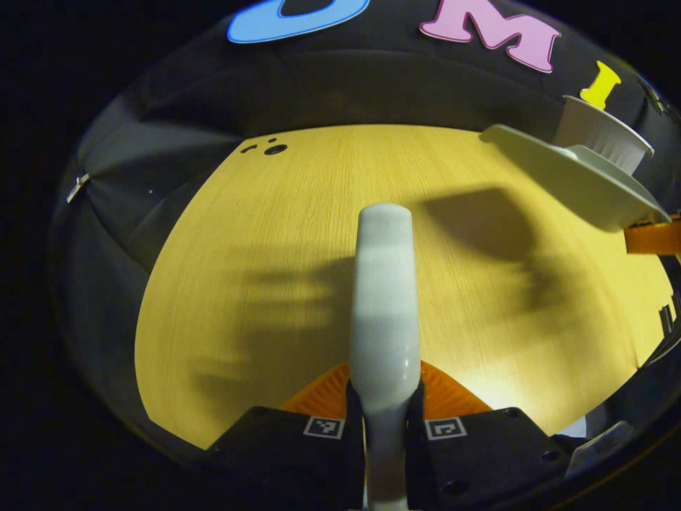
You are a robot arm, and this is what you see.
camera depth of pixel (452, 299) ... 20.4 centimetres.
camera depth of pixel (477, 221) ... 26.7 centimetres.
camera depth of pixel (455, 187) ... 31.4 centimetres.
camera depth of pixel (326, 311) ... 21.9 centimetres.
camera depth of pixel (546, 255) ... 21.2 centimetres.
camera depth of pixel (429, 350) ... 17.7 centimetres.
